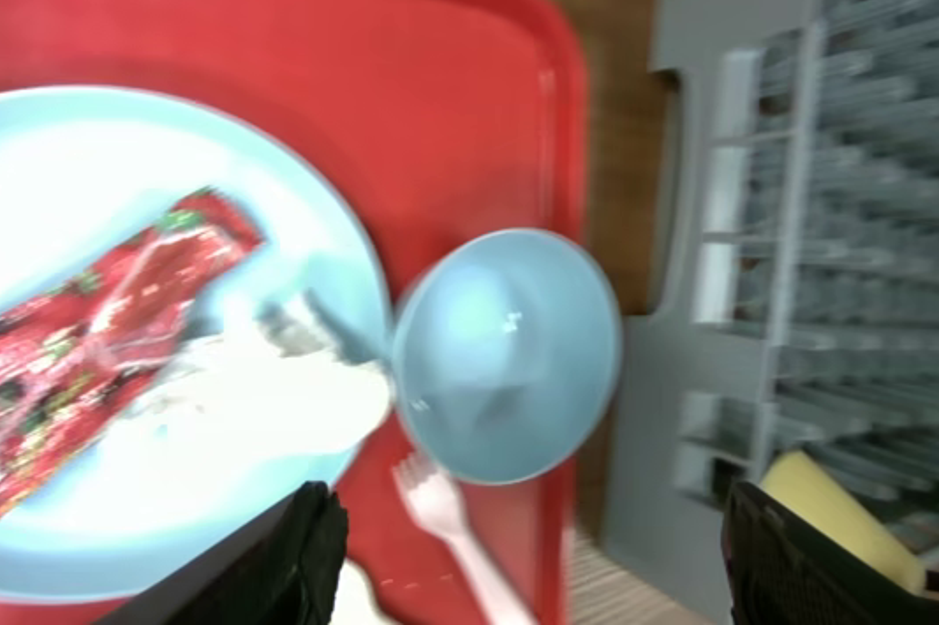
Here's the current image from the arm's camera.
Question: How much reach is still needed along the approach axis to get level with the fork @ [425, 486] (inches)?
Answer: About 5.9 in.

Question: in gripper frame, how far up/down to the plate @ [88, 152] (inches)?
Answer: Up by 1.3 in.

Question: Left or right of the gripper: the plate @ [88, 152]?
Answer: Left.

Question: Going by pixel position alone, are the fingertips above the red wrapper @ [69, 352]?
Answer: No.

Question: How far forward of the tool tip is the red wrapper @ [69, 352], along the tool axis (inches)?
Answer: About 3.9 in.

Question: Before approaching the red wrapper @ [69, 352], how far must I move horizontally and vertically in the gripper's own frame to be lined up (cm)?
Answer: Left by 16.3 cm, down by 2.9 cm.

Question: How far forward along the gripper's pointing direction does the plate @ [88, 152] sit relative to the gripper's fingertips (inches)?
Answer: About 5.4 in.

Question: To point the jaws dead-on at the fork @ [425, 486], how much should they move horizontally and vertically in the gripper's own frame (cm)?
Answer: Left by 5.6 cm, down by 13.7 cm.

